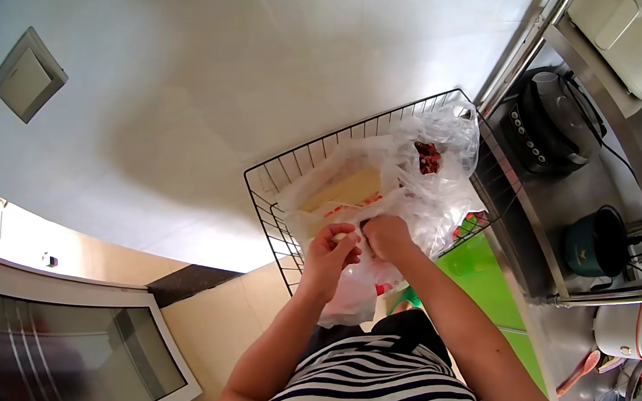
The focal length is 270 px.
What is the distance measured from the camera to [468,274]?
48.45 inches

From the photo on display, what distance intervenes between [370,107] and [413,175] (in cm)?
15.0

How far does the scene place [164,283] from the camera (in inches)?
49.18

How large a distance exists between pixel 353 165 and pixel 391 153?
0.09 metres

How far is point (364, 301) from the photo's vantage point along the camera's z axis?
484mm

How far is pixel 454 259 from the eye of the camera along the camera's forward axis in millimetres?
1171

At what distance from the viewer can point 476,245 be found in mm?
1068

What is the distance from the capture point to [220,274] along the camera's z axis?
1304mm

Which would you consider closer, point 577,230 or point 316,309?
point 316,309

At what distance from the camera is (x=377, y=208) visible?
0.49 metres

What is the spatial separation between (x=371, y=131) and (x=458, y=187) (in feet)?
0.71

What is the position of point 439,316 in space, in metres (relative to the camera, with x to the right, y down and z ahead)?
(0.174, 0.177, 0.351)

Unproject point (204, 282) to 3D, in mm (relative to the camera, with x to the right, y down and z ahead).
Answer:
(-649, 448, 1343)

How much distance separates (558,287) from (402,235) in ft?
1.58

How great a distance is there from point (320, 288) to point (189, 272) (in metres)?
1.24

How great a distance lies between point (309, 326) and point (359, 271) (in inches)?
6.04

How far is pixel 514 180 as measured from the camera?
1.712 feet

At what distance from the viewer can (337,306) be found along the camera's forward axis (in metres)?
0.47

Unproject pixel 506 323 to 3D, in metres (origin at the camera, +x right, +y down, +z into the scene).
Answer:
(1.329, 0.930, 1.484)
